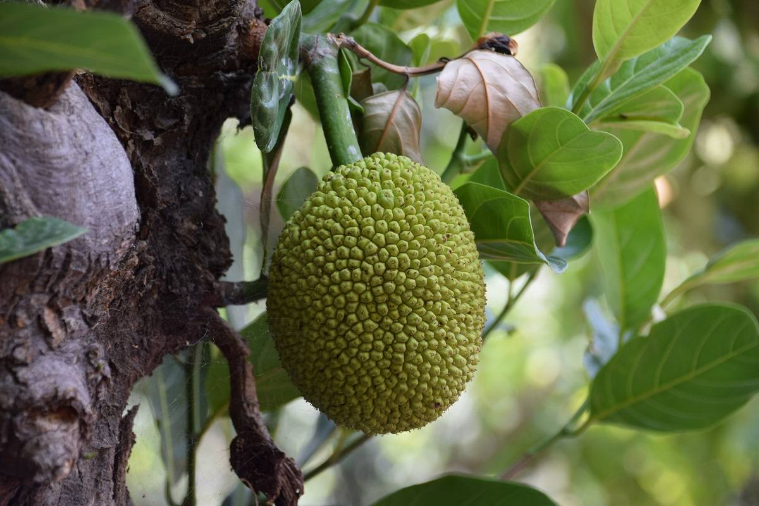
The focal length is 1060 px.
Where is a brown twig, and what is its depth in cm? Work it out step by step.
Pixel: (429, 68)
Endpoints: (330, 41), (515, 50)
Size in the image = √((515 − 330)² + (50 − 41)²) = 185 px
Actual size ≈ 15.2 cm
Depth = focal length × actual size ÷ size in the image = 1060 × 15.2 ÷ 185 = 87.1 cm
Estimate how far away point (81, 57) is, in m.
0.572
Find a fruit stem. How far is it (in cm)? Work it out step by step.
Pixel: (331, 98)
Endpoints: (312, 35), (348, 163)
Size in the image = √((348 − 312)² + (163 − 35)²) = 133 px
Actual size ≈ 10.3 cm
Depth = focal length × actual size ÷ size in the image = 1060 × 10.3 ÷ 133 = 82.1 cm
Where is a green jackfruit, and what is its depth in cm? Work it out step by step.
Pixel: (378, 296)
Endpoints: (378, 153), (380, 433)
Size in the image = √((380 − 378)² + (433 − 153)²) = 280 px
Actual size ≈ 19.9 cm
Depth = focal length × actual size ÷ size in the image = 1060 × 19.9 ÷ 280 = 75.3 cm
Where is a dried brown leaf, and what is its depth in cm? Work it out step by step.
Pixel: (487, 92)
Endpoints: (438, 76), (537, 107)
Size in the image = √((537 − 438)² + (107 − 76)²) = 104 px
Actual size ≈ 8.1 cm
Depth = focal length × actual size ÷ size in the image = 1060 × 8.1 ÷ 104 = 82.6 cm
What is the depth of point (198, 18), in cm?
77.3
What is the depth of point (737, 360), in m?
0.996
